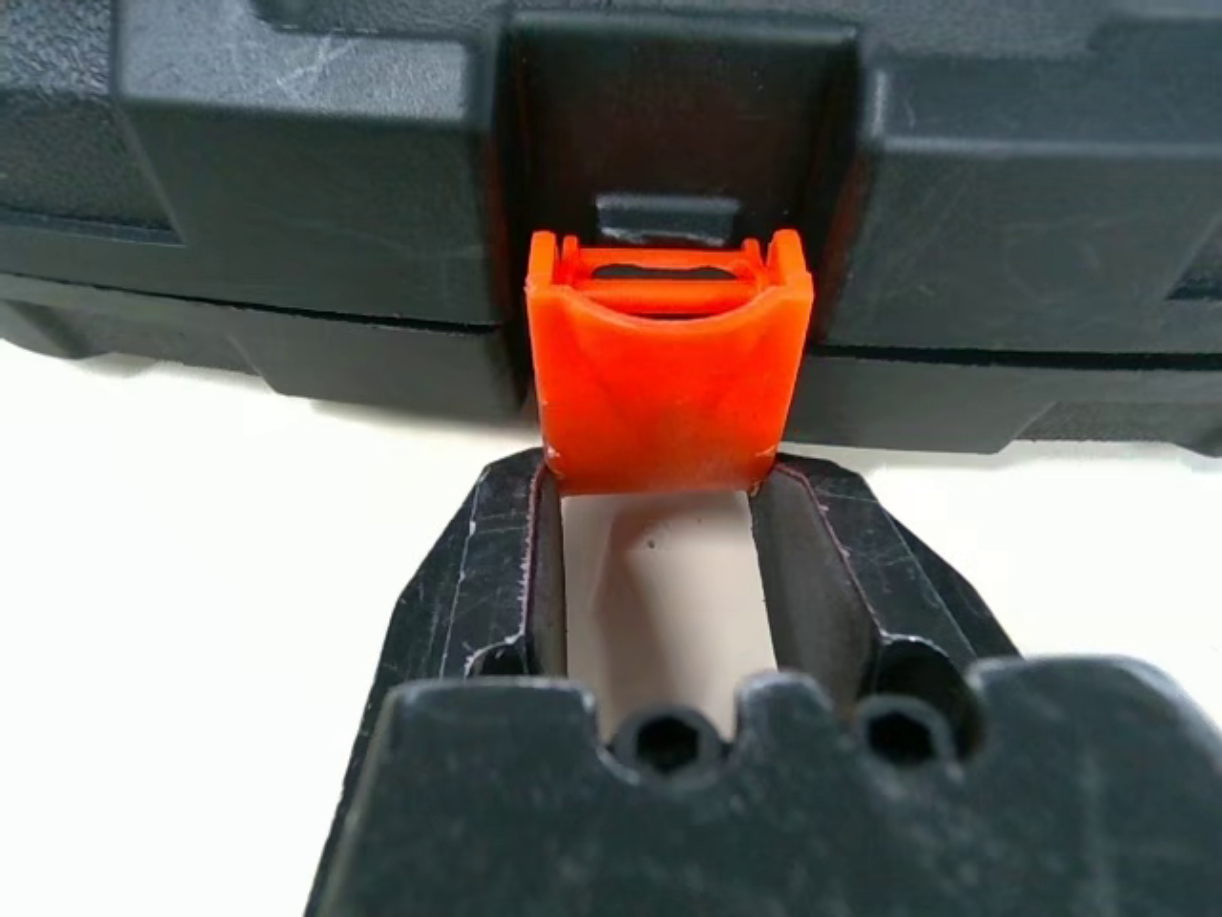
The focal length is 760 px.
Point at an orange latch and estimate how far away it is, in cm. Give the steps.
Position in the image: (665, 373)
Edge pixels: (534, 363), (801, 361)
Apparent span = √((801 - 534)² + (363 - 361)²) = 267 px
Real span ≈ 2.9 cm
Distance from the camera = focal length × real span / apparent span = 760 × 2.9 / 267 = 8.3 cm
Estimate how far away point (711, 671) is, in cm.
11.0
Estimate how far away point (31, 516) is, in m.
0.12
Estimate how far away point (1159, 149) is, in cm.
6.6
